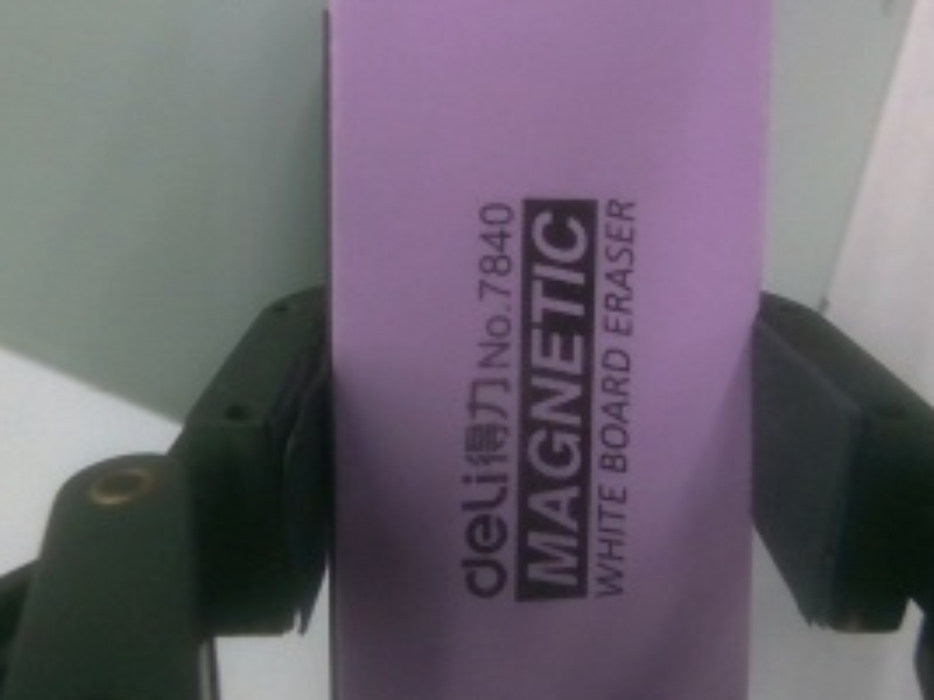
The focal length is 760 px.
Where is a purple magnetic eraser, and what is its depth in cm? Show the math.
Location: (547, 33)
Edges: (334, 311), (753, 311)
Size in the image = 753 - 334 = 419 px
Real size ≈ 4.5 cm
Distance = focal length × real size / size in the image = 760 × 4.5 / 419 = 8.2 cm
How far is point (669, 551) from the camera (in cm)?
8.1
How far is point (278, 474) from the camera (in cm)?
6.8
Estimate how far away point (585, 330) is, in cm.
8.0
